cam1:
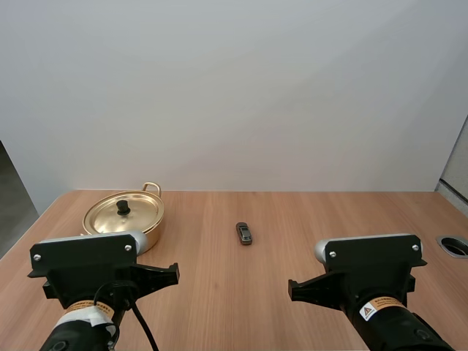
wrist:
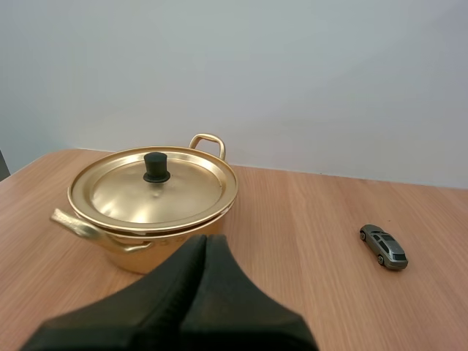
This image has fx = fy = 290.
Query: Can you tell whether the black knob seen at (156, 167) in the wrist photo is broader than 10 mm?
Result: Yes
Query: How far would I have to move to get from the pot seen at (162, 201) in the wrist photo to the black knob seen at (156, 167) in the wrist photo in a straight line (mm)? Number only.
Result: 37
